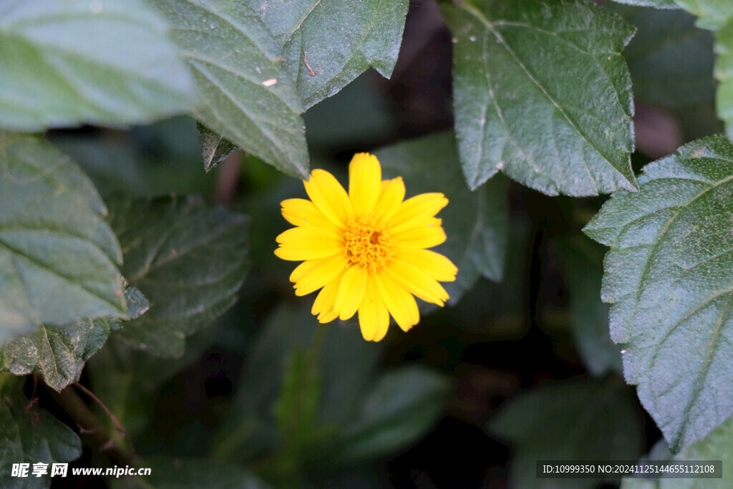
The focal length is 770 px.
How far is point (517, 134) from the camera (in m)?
0.11
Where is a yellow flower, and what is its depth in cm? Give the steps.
Location: (366, 248)
Edge pixels: (304, 182), (442, 304)
Size in pixels = sqrt((442 - 304)**2 + (304 - 182)**2) = 184 px
True size ~ 2.5 cm
Depth = focal length * true size / size in pixels = 770 * 2.5 / 184 = 10.5 cm
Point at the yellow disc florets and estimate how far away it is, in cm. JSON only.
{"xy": [367, 244], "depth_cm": 10.4}
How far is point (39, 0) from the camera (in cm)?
7.8
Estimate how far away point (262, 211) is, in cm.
14.9
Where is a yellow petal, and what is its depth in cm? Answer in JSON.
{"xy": [308, 243], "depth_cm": 10.1}
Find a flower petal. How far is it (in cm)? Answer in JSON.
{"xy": [373, 313], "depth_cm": 10.2}
